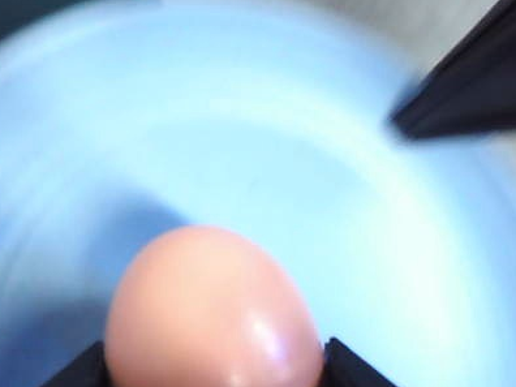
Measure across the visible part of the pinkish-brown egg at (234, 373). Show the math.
Real size: about 4.2 cm
Edge pixels: (112, 378), (322, 370)
Apparent size = sqrt((322 - 112)^2 + (378 - 370)^2) = 210 px
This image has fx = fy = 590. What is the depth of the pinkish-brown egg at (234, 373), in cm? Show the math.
Depth = focal length * real size / apparent size = 590 * 4.2 / 210 = 11.8 cm
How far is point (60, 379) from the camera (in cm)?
10.6
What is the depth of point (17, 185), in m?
0.199
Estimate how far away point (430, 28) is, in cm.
29.7
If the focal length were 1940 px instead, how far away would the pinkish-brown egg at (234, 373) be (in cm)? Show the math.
Depth = focal length * real size / apparent size = 1940 * 4.2 / 210 = 38.8 cm
